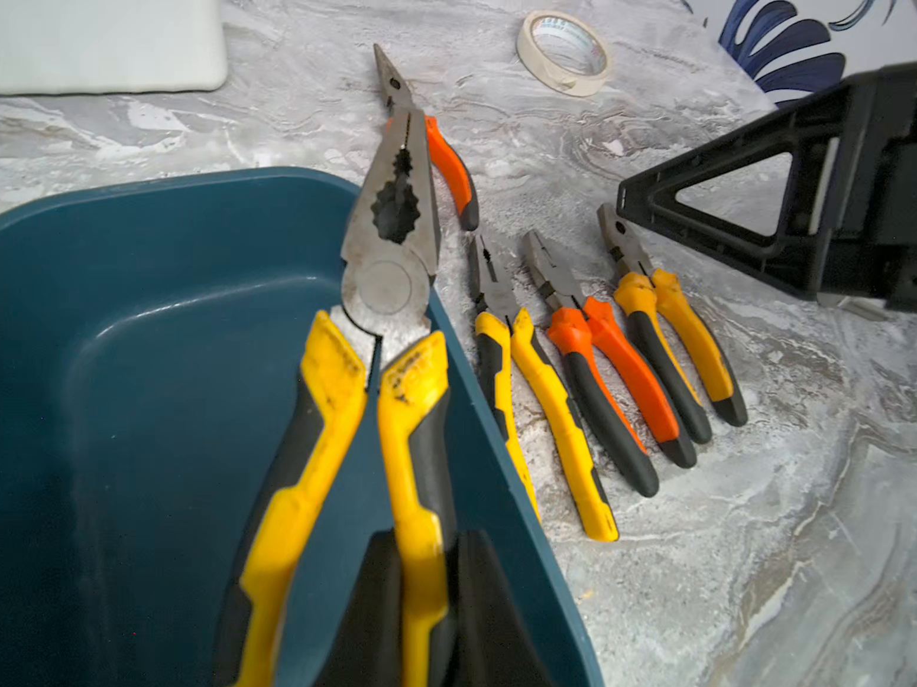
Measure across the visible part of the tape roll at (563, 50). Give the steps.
Actual span ≈ 9.2 cm
Edge pixels: (520, 31), (607, 75)
Apparent span = √((607 - 520)² + (75 - 31)²) = 97 px
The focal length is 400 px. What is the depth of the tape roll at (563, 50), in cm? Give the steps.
Distance = focal length × actual span / apparent span = 400 × 9.2 / 97 = 37.9 cm
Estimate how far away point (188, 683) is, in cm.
14.3
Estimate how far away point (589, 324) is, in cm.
24.5
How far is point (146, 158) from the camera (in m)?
0.229
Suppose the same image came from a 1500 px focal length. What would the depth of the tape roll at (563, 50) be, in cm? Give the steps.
Distance = focal length × actual span / apparent span = 1500 × 9.2 / 97 = 142.3 cm
